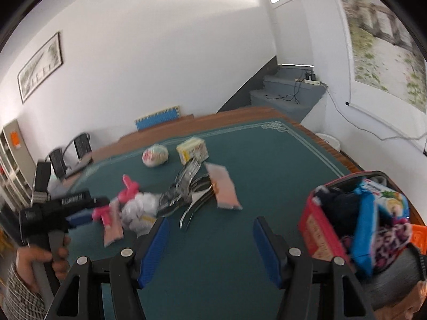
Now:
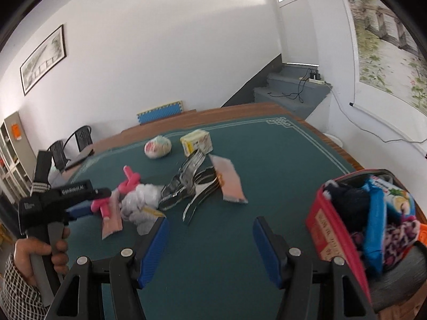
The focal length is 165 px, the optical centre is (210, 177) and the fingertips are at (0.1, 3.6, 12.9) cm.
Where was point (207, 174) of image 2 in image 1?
[202, 182]
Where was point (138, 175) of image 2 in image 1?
[137, 184]
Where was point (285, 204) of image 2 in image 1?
[278, 209]
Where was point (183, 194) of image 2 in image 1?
[179, 202]
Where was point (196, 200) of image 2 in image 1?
[192, 208]
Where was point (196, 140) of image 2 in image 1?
[191, 148]
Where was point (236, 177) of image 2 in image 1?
[231, 184]
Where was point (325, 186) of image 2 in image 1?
[315, 192]
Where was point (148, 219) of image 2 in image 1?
[147, 227]
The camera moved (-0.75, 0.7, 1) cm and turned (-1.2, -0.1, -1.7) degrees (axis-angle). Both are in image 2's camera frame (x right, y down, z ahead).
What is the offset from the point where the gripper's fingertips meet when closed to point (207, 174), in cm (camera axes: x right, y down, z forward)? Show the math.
Same point in image 1: (202, 182)
Lens distortion: small
With the camera's turn undone = (202, 182) rotated by (1.2, 0.1, 1.7) degrees = (202, 178)
Disparity in x = 202 - 207 = -5 px, too small to triangulate
Depth ≈ 26.9 cm
Right of the camera = (x - centre x) · depth / focal length = (207 - 210) · 26.9 / 165 = -0.5 cm
Down from the camera = (y - centre y) · depth / focal length = (174 - 177) · 26.9 / 165 = -0.5 cm
Offset = (right, down, depth) - fingertips = (-0.5, -0.5, 26.9) - (0.1, 3.6, 12.9) = (-0.6, -4.1, 14.0) cm
If I closed now, would that point be between the fingertips? no
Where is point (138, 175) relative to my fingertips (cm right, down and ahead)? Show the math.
Same point in image 1: (137, 184)
Lens distortion: small
With the camera's turn undone = (137, 184) rotated by (1.2, 0.1, 1.7) degrees = (137, 178)
Disparity in y = 178 - 175 = 3 px, too small to triangulate
Depth ≈ 30.7 cm
Right of the camera ≈ -14.4 cm
Down from the camera ≈ -0.5 cm
Offset = (right, down, depth) - fingertips = (-14.4, -0.5, 30.7) - (0.1, 3.6, 12.9) = (-14.5, -4.1, 17.8) cm
If I closed now, would that point be between the fingertips? no
